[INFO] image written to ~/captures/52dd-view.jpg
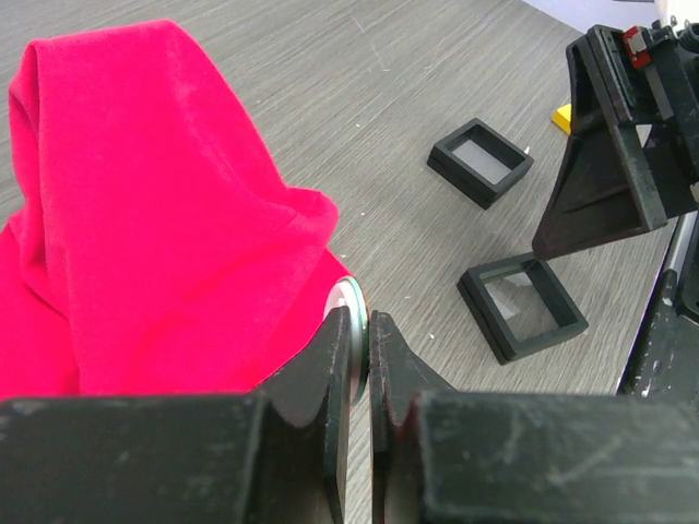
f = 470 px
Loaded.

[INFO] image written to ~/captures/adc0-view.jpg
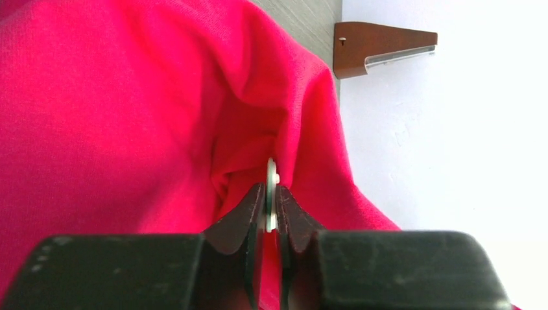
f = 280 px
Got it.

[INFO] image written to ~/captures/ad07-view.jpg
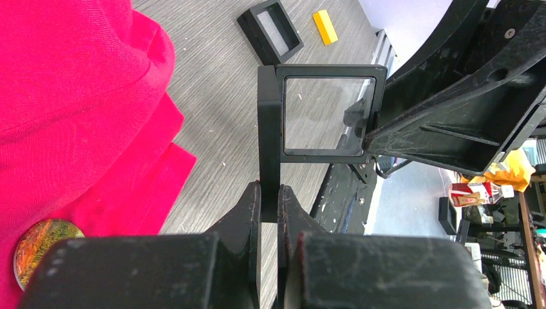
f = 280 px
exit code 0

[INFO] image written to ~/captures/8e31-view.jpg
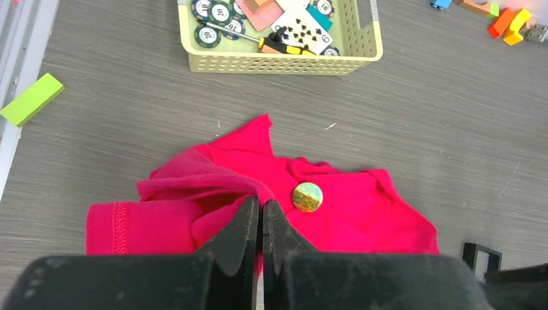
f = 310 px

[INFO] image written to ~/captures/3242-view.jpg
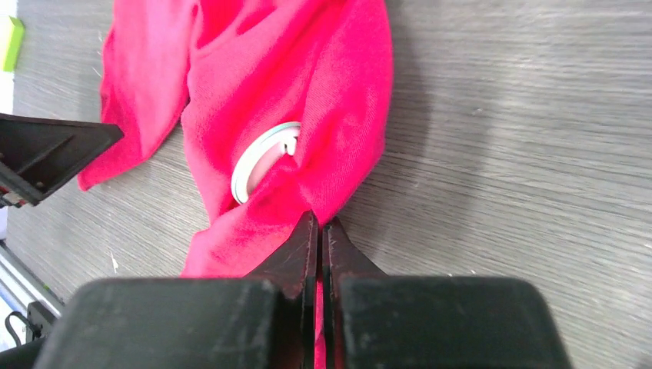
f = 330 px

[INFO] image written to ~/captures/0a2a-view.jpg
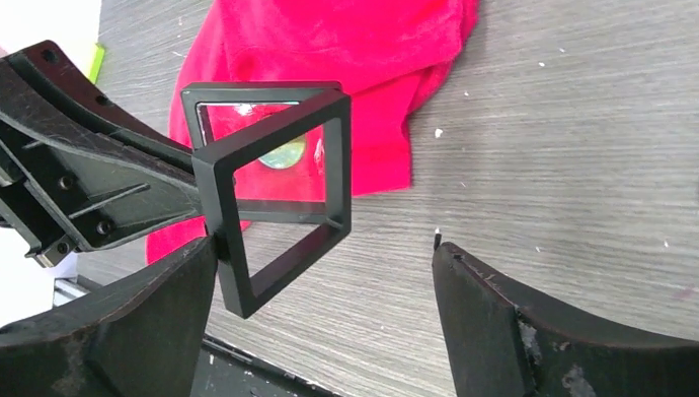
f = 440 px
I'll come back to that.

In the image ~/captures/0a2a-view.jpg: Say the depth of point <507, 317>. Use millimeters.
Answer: Point <507, 317> sits about 88mm away.
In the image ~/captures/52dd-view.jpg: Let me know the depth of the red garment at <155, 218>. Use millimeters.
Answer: Around 227mm.
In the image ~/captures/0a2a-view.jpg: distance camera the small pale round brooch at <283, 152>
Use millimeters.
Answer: 161mm or so.
